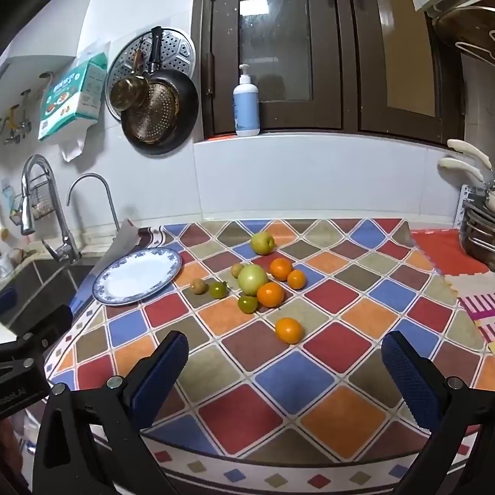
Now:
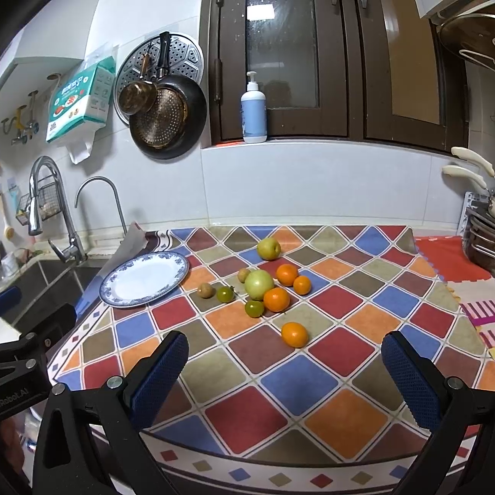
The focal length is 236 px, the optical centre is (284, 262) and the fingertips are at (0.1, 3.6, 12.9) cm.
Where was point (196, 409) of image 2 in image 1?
[189, 408]
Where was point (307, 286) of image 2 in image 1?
[301, 280]
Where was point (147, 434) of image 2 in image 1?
[141, 434]
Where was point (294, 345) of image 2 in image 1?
[288, 341]
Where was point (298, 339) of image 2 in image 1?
[292, 335]
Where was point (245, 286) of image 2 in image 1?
[239, 282]
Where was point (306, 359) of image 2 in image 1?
[301, 356]
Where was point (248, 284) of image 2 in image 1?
[241, 279]
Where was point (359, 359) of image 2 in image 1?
[356, 355]
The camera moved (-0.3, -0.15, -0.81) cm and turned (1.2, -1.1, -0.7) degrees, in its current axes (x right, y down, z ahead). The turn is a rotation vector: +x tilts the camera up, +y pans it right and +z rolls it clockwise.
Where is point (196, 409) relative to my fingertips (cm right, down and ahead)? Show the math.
In image 1: (189, 408)
Lens distortion: too large to triangulate
Estimated depth ≈ 21.3 cm
Right of the camera ≈ -9.9 cm
Down from the camera ≈ 16.4 cm
From the fingertips = (right, down, depth) - fingertips = (-9.9, 16.4, 21.3) - (0.1, 3.6, 12.9) = (-10.0, 12.8, 8.4) cm
If I closed now, would that point be between the fingertips? no
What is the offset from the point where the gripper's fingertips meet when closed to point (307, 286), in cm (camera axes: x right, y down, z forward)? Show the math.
In image 1: (301, 280)
Lens distortion: small
Corrected for the turn = (301, 280) rotated by (-1.2, 1.1, 0.7) degrees = (305, 285)
Parallax in x = 305 - 307 = -2 px, too small to triangulate
Estimated depth ≈ 39.0 cm
Right of the camera = (x - centre x) × depth / focal length = (307 - 284) × 39.0 / 236 = 3.8 cm
Down from the camera = (y - centre y) × depth / focal length = (286 - 262) × 39.0 / 236 = 4.0 cm
From the fingertips = (right, down, depth) - fingertips = (3.8, 4.0, 39.0) - (0.1, 3.6, 12.9) = (3.7, 0.4, 26.1) cm
If I closed now, would that point be between the fingertips? no
